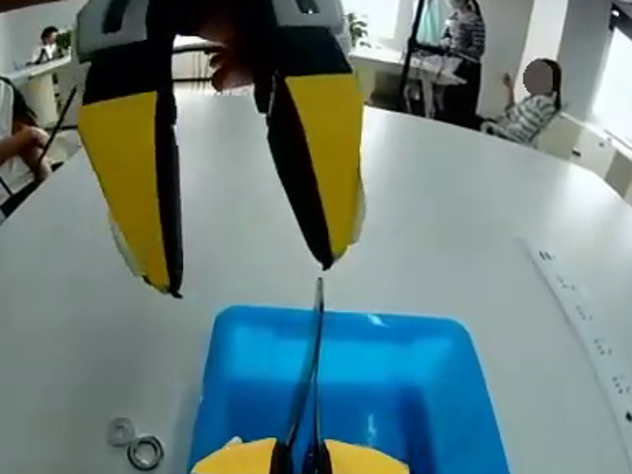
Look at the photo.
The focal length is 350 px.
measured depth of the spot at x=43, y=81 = 93.2 inches.
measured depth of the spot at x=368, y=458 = 3.4 inches.
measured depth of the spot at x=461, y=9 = 65.7 inches.
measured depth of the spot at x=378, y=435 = 6.2 inches.
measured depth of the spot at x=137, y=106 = 2.8 inches.
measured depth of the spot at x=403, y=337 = 6.4 inches.
